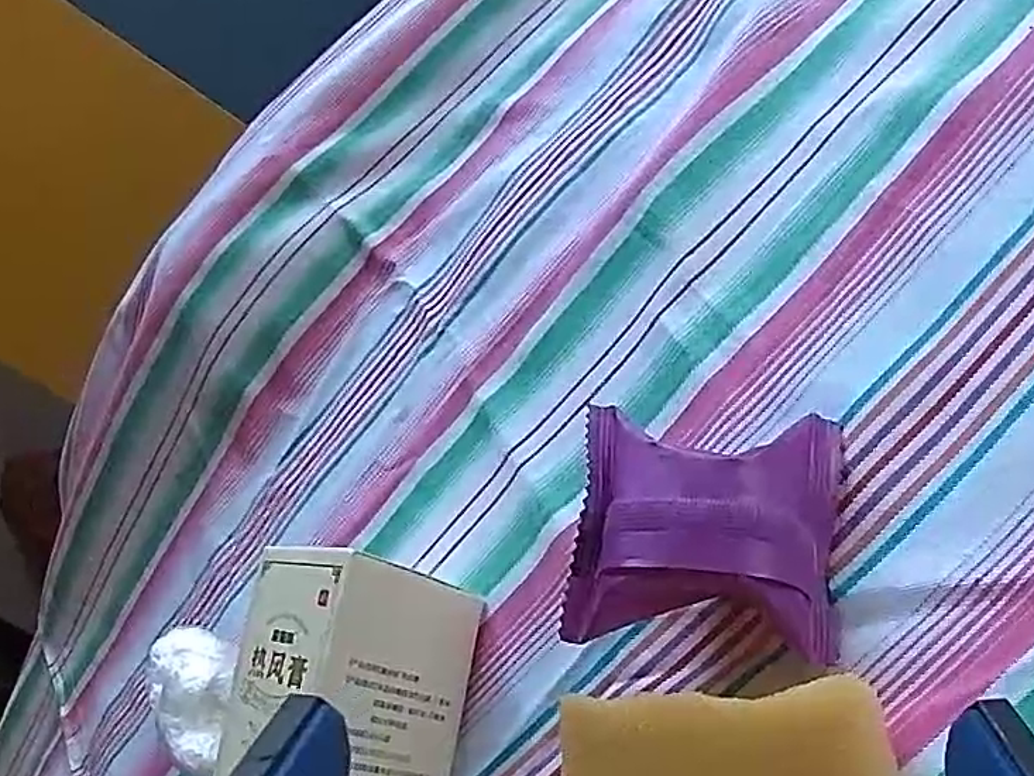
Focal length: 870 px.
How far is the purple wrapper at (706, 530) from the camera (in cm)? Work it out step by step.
Real size ≈ 5.7 cm
Opposite edges: (580, 517), (835, 544)
Size in the image = √((835 − 580)² + (544 − 517)²) = 256 px
Distance = focal length × real size ÷ size in the image = 870 × 5.7 ÷ 256 = 19.4 cm
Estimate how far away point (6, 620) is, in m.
0.95
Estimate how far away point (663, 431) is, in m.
0.23
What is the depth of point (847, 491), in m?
0.20
